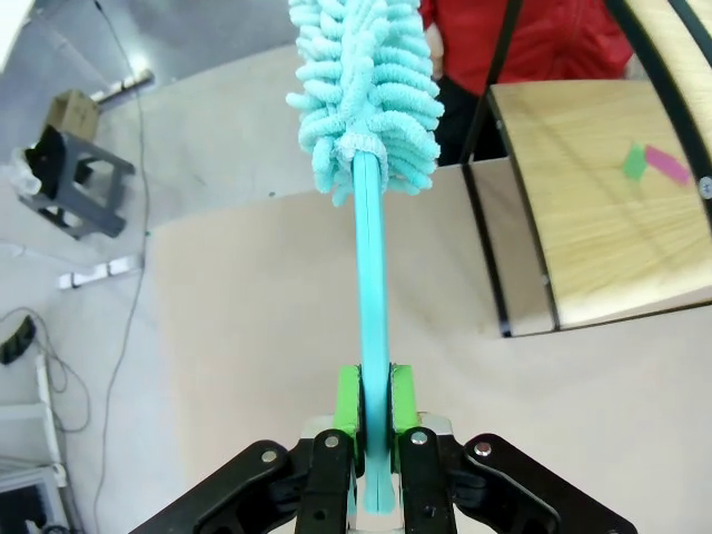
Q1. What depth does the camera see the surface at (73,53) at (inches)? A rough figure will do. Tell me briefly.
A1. The depth of the surface at (73,53) is 55 inches.

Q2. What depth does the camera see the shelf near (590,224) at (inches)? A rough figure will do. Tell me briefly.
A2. The depth of the shelf near (590,224) is 11 inches.

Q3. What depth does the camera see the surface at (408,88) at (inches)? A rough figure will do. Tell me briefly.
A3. The depth of the surface at (408,88) is 6 inches.

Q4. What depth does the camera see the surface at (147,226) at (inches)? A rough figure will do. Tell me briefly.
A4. The depth of the surface at (147,226) is 59 inches.

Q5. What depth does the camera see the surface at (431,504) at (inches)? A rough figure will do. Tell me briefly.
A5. The depth of the surface at (431,504) is 3 inches.

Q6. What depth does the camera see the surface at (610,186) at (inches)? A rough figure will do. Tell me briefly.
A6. The depth of the surface at (610,186) is 11 inches.

